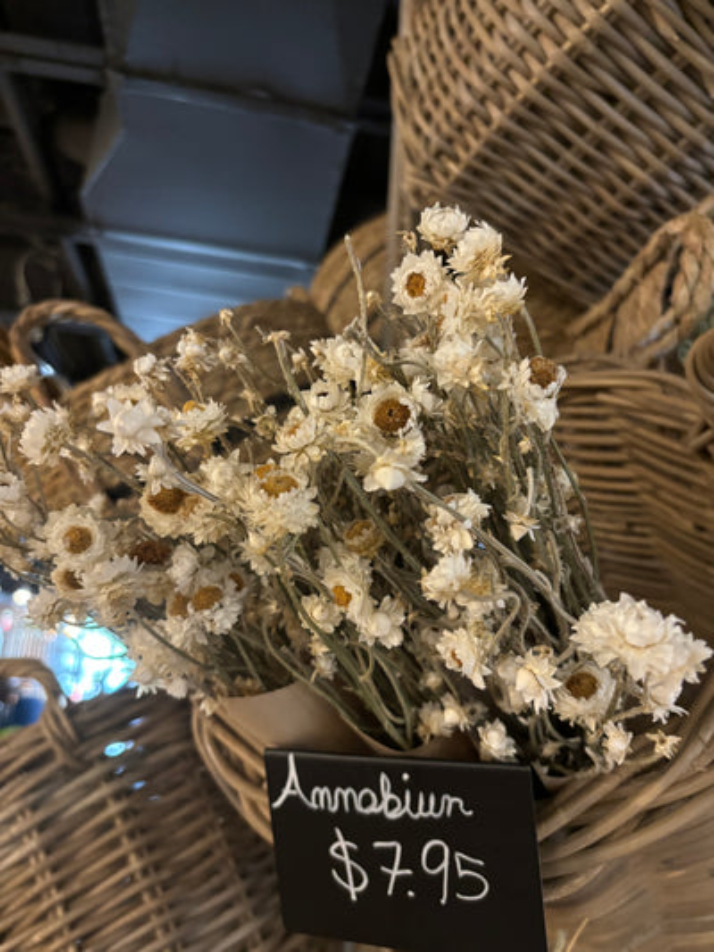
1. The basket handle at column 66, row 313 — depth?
1.104 meters.
